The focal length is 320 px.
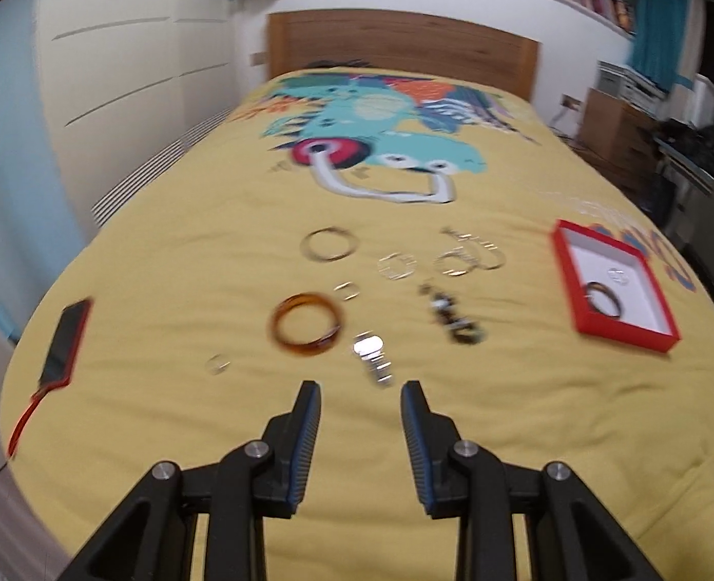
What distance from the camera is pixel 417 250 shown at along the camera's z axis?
417 millimetres

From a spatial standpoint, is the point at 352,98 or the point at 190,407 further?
the point at 352,98

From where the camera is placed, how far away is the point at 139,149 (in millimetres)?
889

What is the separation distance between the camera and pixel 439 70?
1.435 meters

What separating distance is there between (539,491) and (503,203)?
21.64 inches

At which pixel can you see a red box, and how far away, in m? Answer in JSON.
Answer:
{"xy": [622, 332], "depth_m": 0.299}

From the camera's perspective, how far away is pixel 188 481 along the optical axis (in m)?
0.065

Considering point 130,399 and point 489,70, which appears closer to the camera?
point 130,399

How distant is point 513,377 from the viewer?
28.8 cm

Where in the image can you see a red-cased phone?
(64, 339)

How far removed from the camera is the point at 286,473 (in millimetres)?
70

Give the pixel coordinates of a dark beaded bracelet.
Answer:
[450, 315]

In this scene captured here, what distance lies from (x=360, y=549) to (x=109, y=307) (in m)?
0.440

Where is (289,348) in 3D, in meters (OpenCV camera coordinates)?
(-0.068, 0.058, 0.310)

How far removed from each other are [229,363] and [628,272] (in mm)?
639

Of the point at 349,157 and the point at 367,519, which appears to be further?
the point at 349,157

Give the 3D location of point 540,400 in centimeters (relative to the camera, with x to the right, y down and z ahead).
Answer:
(18.7, 10.9, 26.7)

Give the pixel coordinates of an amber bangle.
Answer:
(304, 349)

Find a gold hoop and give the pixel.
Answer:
(327, 257)

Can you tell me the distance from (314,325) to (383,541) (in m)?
0.222

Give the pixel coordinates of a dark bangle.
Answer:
(591, 295)

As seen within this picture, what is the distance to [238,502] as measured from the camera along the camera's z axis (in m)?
0.055

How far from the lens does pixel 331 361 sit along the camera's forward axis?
11.92 inches
